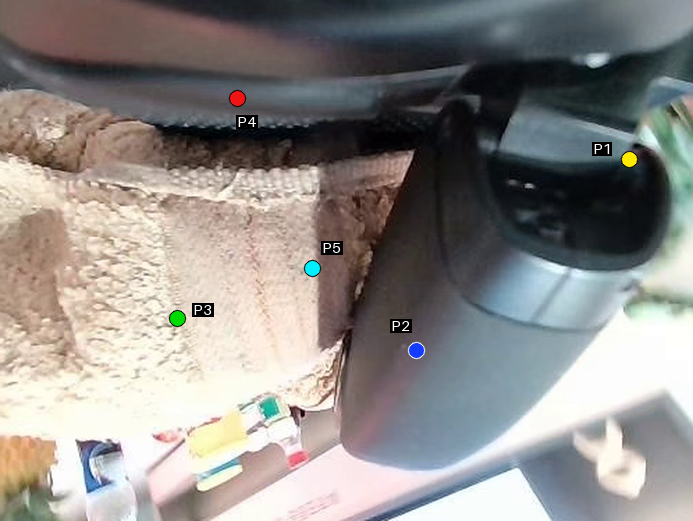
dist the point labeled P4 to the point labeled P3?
My estimate is 3.7cm.
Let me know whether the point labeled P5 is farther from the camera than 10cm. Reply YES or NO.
NO
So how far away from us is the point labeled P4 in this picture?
That's 5.9cm.
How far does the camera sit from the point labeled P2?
Close to 7.0cm.
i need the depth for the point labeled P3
Looks like 7.0cm.
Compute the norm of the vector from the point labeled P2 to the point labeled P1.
Somewhere around 4.2cm.
